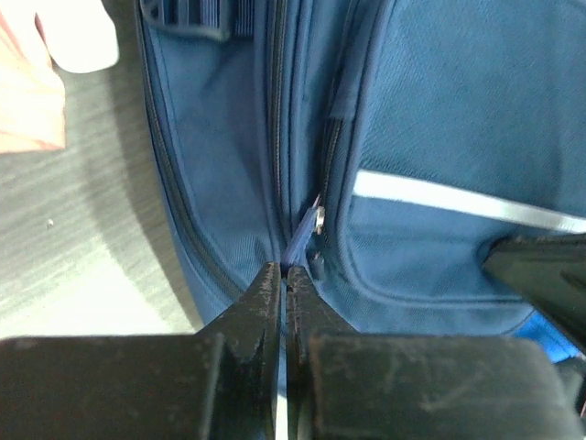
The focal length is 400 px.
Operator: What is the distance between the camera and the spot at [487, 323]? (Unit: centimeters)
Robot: 22.4
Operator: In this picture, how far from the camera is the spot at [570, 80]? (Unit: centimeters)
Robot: 19.6
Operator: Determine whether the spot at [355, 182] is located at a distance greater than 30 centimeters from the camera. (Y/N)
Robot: N
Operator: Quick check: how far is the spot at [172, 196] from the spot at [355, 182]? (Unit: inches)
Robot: 3.5
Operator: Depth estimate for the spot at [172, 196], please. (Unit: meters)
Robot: 0.185
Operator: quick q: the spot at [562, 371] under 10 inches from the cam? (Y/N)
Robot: N
